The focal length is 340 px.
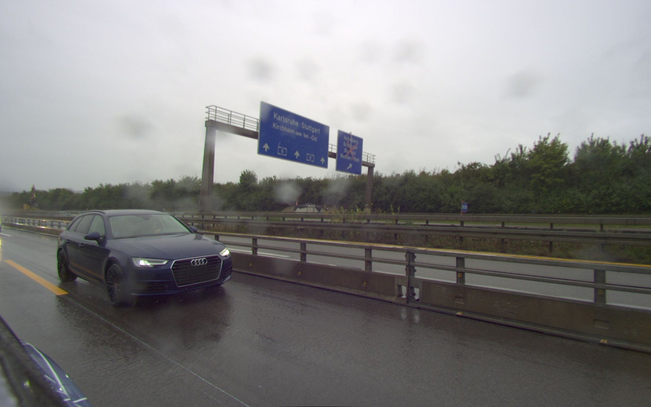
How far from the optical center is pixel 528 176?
3397 centimetres

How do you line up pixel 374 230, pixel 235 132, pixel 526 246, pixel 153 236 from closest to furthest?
pixel 153 236 → pixel 526 246 → pixel 374 230 → pixel 235 132

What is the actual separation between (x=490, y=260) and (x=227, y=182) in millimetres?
70675

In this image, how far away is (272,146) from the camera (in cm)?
2860

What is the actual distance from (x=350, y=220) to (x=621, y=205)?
2705 cm

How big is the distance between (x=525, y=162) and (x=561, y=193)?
436 centimetres

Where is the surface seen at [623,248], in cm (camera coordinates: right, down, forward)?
(826, 123, 922)

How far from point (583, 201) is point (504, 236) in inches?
989

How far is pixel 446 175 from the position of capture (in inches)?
1555

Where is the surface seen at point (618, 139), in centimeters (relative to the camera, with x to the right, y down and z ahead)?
(2589, -529, 2933)

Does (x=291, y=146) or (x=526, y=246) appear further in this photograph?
(x=291, y=146)

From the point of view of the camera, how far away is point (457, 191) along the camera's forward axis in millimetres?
36402

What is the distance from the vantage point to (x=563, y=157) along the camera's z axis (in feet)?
104

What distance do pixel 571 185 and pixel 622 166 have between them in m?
4.22

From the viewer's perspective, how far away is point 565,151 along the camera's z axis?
32834 mm

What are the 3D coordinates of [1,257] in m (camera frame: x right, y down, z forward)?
(-9.50, 1.60, 10.07)

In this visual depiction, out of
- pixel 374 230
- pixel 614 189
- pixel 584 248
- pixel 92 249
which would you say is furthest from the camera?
pixel 614 189

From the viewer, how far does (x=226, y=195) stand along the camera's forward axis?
6434 cm

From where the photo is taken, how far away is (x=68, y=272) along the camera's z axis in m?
7.52

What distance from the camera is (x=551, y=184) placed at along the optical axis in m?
31.9

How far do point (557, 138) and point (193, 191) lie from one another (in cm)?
6396

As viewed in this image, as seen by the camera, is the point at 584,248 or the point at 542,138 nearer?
the point at 584,248

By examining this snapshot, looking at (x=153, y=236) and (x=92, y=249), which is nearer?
(x=92, y=249)
